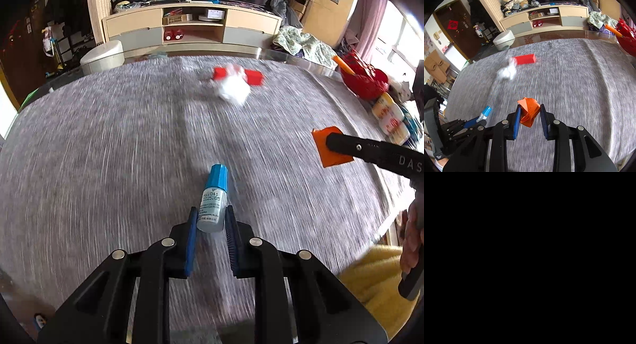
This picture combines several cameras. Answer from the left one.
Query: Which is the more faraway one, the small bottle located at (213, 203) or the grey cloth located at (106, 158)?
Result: The more distant is the grey cloth.
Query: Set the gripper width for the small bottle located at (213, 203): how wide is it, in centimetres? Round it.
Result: Roughly 2 cm.
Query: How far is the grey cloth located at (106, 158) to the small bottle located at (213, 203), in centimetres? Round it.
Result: Somewhere around 12 cm.
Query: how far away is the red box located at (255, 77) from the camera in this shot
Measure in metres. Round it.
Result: About 0.22 m from the camera.
